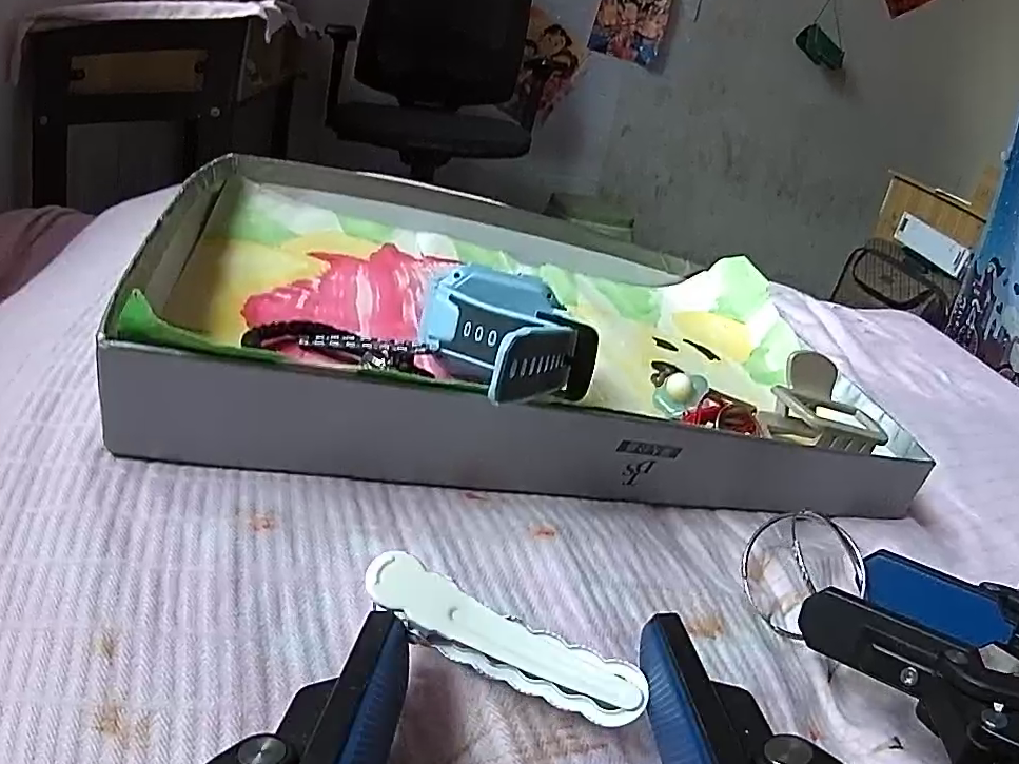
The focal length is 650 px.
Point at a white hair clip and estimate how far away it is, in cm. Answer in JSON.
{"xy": [510, 649], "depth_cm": 12.5}
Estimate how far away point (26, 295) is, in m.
0.252
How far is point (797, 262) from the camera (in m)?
2.483
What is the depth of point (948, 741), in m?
0.115
